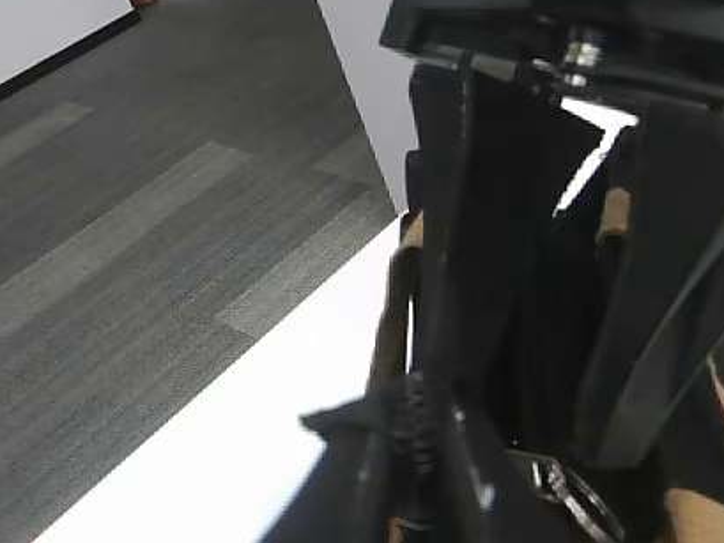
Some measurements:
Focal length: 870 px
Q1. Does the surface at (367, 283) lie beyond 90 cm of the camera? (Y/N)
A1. N

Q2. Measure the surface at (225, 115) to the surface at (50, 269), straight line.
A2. 72 cm

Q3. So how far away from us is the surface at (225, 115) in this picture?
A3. 268 cm

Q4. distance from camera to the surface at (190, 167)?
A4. 248 cm

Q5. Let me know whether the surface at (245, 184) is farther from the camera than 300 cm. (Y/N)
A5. N

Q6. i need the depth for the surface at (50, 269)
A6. 229 cm

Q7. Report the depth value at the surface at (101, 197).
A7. 252 cm

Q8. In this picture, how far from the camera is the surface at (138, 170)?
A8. 257 cm

